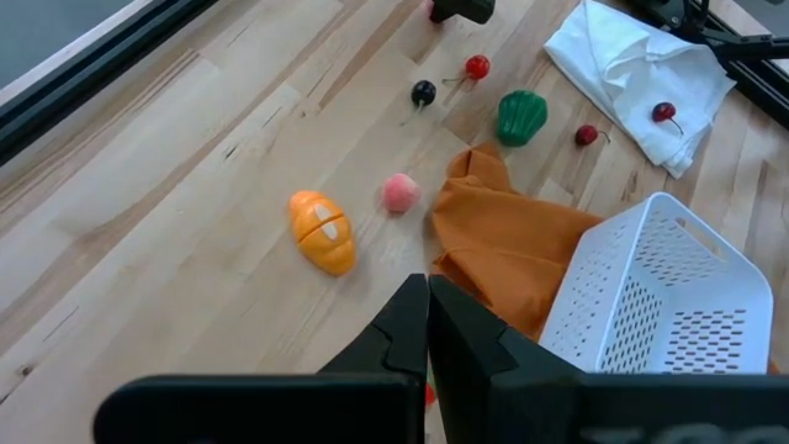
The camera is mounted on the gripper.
Of the two objects the pink produce and the green pepper, which is shorter lengthwise in real life? -> The pink produce.
To reach the green pepper, which way would the white basket @ 661,310 need to slide across the image, right or left? -> Left.
Which way along the image's horizontal axis does the white basket @ 661,310 need to go to meet the pink produce? Reply with left or right. -> Left.
Does the white basket @ 661,310 need to move down or up in the image so that it reaches the green pepper? -> Up.
